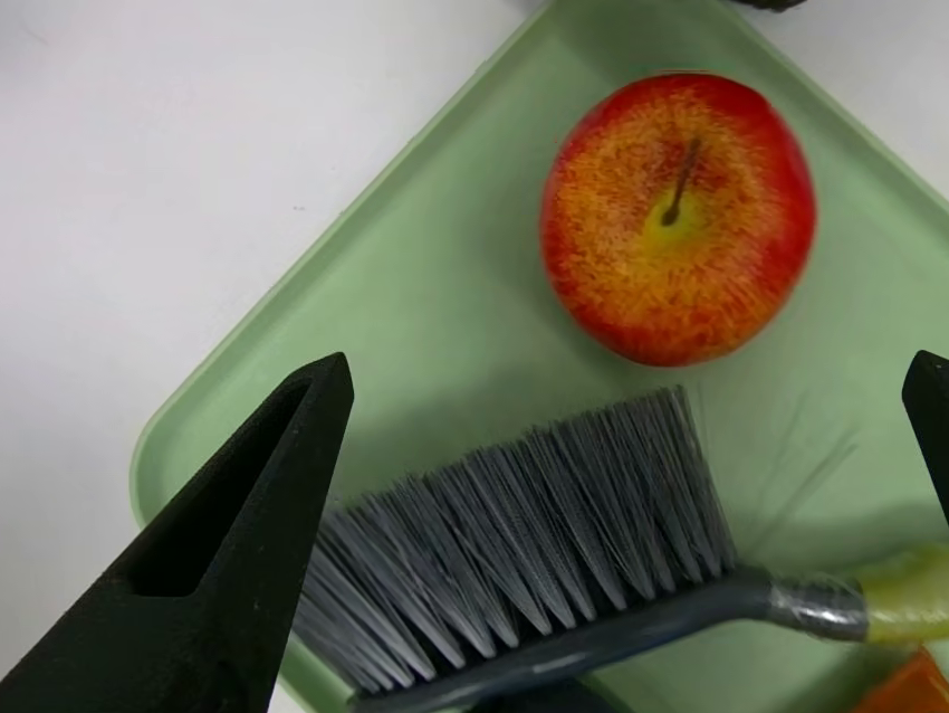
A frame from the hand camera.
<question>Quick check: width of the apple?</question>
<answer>7.4 cm</answer>
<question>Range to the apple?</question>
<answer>18.6 cm</answer>
